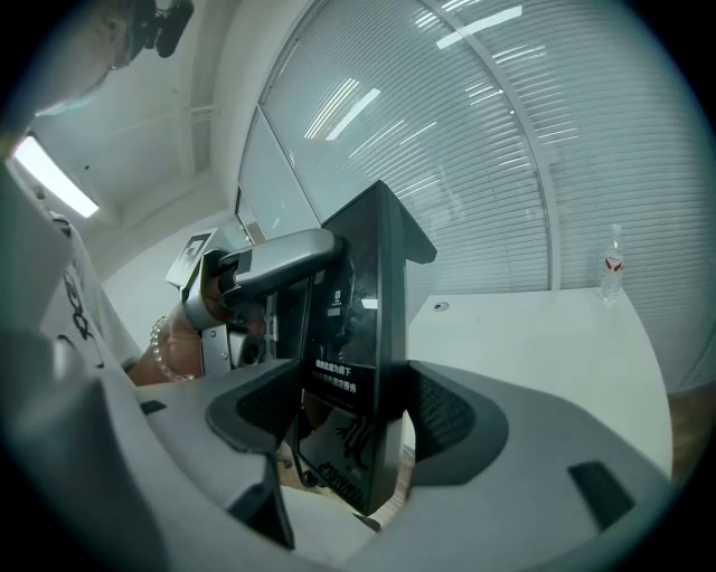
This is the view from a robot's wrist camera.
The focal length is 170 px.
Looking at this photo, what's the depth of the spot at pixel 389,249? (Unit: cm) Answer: Depth: 10.8 cm.
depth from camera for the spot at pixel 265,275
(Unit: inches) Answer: Depth: 4.2 in.
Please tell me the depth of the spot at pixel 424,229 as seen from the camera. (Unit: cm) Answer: 67.1 cm or so.
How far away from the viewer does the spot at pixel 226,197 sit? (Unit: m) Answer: 2.190 m or so.
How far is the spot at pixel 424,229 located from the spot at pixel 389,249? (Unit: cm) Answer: It's about 65.3 cm.
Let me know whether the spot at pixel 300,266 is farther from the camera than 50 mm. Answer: yes
